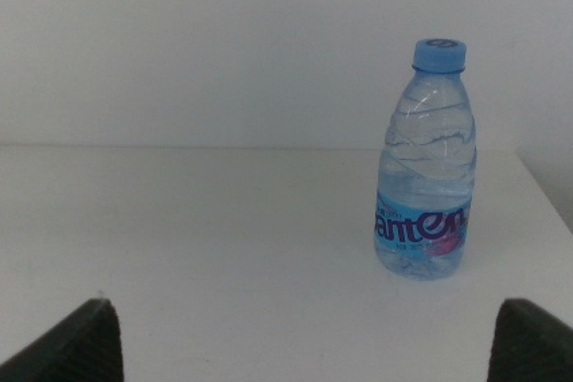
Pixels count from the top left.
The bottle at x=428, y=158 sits 40 centimetres from the camera.
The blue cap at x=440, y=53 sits 38 centimetres from the camera.
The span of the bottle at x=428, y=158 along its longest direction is 17 centimetres.
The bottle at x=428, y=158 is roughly 6 centimetres across.
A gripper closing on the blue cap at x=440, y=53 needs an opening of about 3 centimetres.
